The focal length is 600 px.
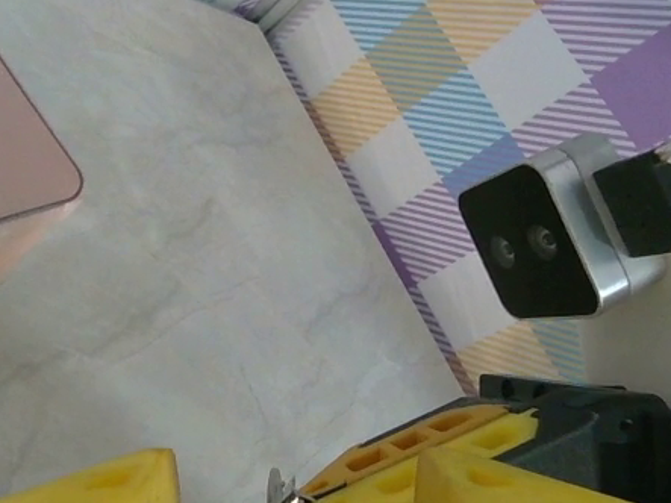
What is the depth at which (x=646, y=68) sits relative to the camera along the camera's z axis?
0.57 meters

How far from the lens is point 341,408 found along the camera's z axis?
44.3 centimetres

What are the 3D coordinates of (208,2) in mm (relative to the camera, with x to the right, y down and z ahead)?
(-147, -287, 676)

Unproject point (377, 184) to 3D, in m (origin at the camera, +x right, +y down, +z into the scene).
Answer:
(0.049, -0.080, 0.715)

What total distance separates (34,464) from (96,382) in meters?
0.05

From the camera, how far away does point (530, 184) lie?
15.2cm

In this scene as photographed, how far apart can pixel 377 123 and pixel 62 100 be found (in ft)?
1.32

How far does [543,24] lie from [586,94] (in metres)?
0.08

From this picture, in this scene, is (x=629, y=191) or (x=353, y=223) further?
(x=353, y=223)

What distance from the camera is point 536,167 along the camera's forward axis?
5.86 inches

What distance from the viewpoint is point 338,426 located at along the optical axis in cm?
42.8

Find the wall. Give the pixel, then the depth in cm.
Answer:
(543, 29), 61.5 cm

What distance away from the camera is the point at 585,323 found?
6.76 inches

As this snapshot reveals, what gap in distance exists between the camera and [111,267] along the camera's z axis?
0.34 metres

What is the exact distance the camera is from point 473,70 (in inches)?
25.64

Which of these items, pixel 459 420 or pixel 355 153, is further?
pixel 355 153

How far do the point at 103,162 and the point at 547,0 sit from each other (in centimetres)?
47.1
